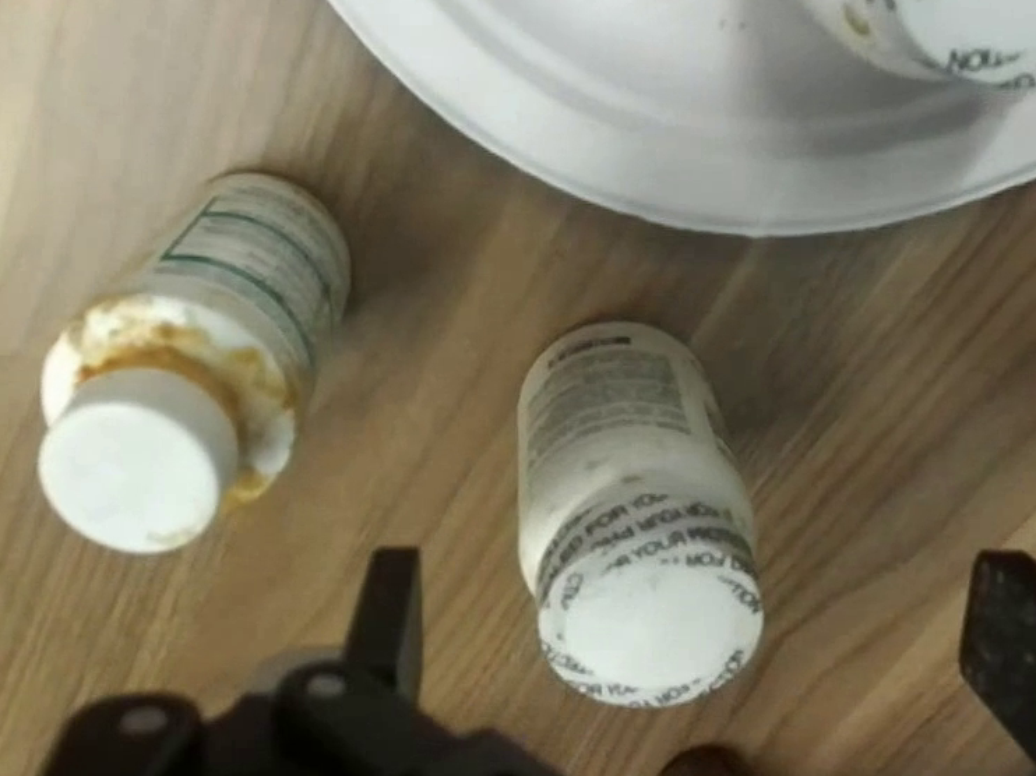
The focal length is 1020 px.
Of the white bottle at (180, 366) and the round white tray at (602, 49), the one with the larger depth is the round white tray.
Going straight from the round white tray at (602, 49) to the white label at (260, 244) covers 7.6 cm.
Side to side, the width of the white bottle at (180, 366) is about 3.7 cm.
